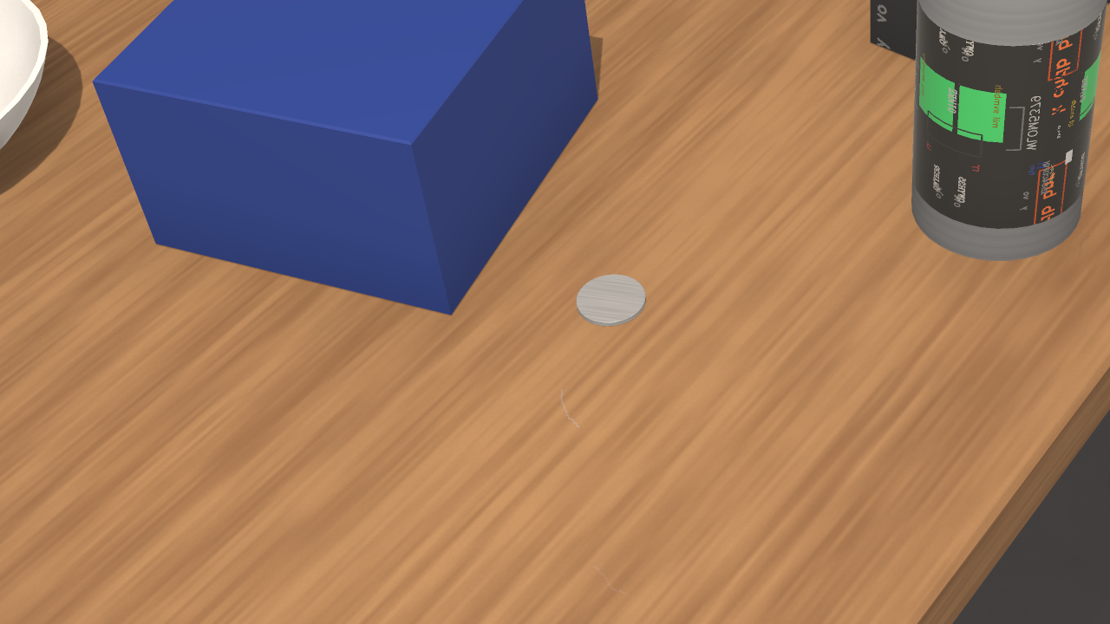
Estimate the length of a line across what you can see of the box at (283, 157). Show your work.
Actual span ≈ 16.2 cm
Edges: (122, 157), (558, 157)
Span in pixels = 558 - 122 = 436 px
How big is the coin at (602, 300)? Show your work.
Actual span ≈ 2.4 cm
Edges: (576, 300), (645, 300)
Span in pixels = 645 - 576 = 69 px
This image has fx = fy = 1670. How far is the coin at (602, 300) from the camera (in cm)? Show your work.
Distance = focal length * actual span / span in pixels = 1670 * 2.4 / 69 = 58.1 cm
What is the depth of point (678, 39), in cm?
69.3
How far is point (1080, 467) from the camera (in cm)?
135.8
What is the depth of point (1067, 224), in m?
0.57
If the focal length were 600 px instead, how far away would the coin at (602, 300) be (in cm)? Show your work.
Distance = focal length * actual span / span in pixels = 600 * 2.4 / 69 = 20.9 cm
